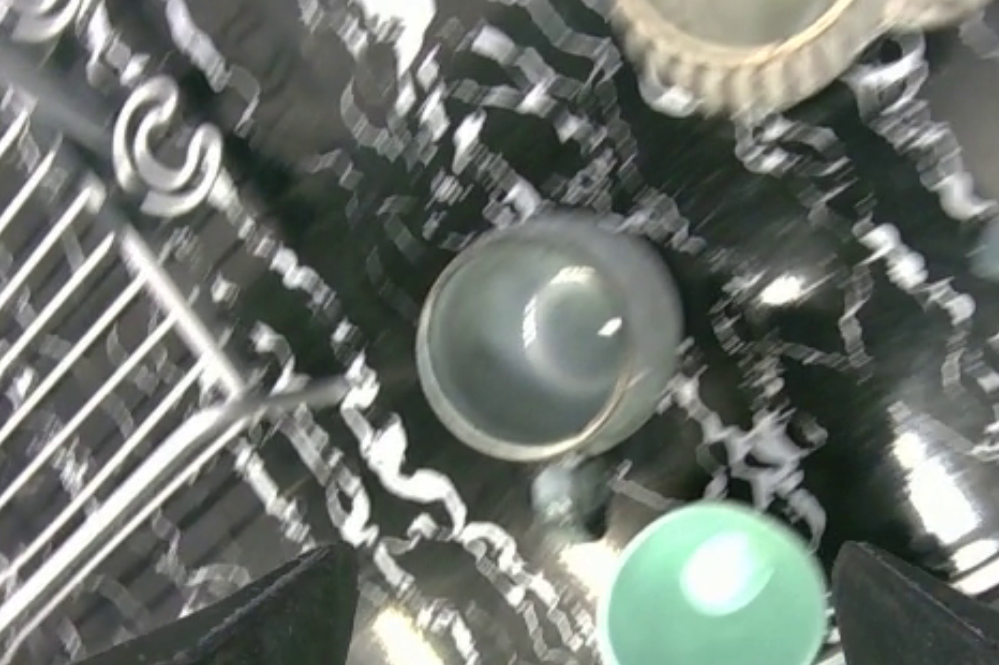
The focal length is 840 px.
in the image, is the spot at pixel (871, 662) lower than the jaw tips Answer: Yes.
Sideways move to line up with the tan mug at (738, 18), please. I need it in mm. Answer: 58 to the right
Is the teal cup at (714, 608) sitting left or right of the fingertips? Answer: right
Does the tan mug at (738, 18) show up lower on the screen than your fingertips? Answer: No.
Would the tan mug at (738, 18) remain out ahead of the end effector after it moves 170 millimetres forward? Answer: Yes.
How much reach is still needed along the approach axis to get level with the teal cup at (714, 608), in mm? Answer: 113
